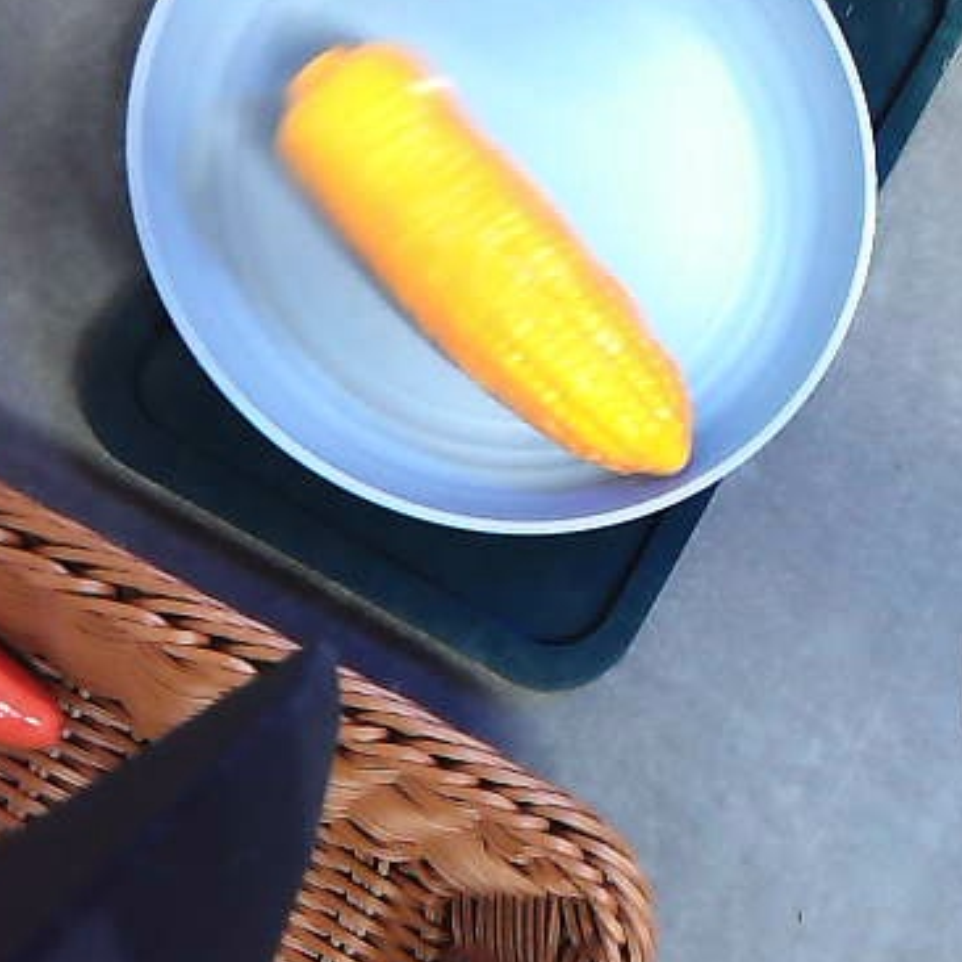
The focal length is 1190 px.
Determine if the plate near (718, 67) is positioned left of the end effector. Reply YES or NO. -> NO
Robot, how far forward along the tool axis is the corn near (487, 287) from your fingertips, in cm? Tell me briefly. -> 19.4 cm.
Relative to my fingertips, how far to the side is the corn near (487, 287), in cm? Tell me briefly. -> 4.6 cm left.
how far is the plate near (718, 67) in front of gripper along the direction its pointing
(Unit: cm) Tell me briefly. -> About 27.1 cm.
vertical offset, wrist-cam image, gripper line to the plate near (718, 67)
(Unit: cm) Answer in a sentence. -> Shift 3.4 cm up to line up.
